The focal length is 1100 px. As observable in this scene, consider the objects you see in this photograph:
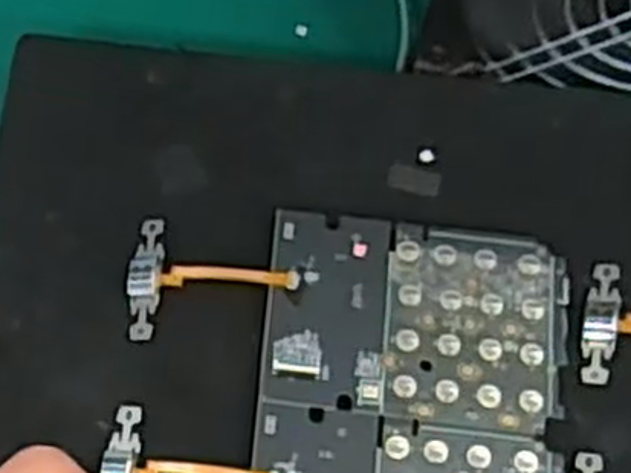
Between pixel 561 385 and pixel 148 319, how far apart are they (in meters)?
0.111

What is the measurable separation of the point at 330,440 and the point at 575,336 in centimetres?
7.4

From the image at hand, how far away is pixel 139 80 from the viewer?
1.062 feet

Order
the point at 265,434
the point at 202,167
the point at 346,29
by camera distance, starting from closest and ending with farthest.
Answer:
the point at 265,434 → the point at 202,167 → the point at 346,29

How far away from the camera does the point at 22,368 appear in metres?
0.284

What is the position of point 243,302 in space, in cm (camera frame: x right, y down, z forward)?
(-1.9, 1.8, 29.7)

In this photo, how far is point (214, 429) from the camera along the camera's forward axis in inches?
11.08

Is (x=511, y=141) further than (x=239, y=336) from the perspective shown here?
Yes

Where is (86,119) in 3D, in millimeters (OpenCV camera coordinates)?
(-66, -34, 316)

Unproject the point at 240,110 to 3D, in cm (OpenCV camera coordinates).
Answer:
(-2.2, -3.6, 32.4)

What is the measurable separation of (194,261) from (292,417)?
2.00 inches

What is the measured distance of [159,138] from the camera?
31.5 cm

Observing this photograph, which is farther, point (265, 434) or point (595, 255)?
point (595, 255)

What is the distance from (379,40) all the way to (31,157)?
0.122 metres

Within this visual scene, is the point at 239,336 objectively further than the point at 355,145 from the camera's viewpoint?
No

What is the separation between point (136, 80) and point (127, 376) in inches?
3.57

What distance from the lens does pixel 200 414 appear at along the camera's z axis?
283 millimetres

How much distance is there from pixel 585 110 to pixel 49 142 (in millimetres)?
158

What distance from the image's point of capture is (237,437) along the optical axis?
281 mm

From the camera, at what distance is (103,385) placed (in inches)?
11.21

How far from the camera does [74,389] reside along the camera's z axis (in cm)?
28.3

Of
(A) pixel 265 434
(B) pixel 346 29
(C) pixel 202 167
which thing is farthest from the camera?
(B) pixel 346 29

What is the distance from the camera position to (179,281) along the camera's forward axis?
0.297 m
